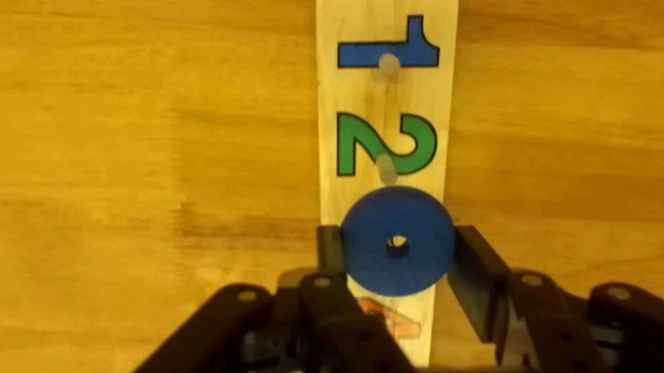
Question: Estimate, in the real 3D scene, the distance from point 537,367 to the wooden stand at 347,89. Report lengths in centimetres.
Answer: I'd say 13.7cm.

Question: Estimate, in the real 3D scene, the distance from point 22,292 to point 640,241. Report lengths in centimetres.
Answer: I'd say 29.9cm.

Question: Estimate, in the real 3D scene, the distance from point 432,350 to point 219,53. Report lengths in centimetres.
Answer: I'd say 17.7cm.

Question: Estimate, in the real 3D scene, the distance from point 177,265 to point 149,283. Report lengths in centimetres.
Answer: I'd say 1.9cm.

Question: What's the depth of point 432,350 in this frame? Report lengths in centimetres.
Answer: 25.5cm, roughly.

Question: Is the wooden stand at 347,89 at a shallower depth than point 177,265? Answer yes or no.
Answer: yes

